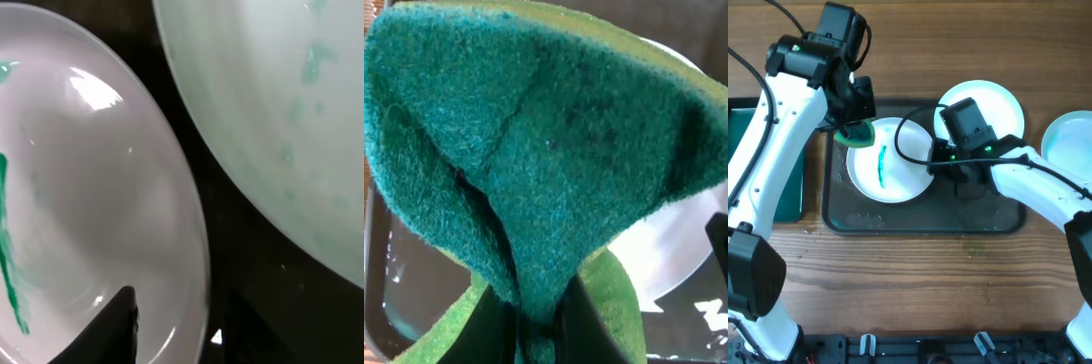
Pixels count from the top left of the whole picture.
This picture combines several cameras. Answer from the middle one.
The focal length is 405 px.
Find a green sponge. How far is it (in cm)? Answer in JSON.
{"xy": [552, 153], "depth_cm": 7.1}
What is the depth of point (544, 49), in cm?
6.5
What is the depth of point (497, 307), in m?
0.071
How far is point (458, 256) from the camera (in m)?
0.076
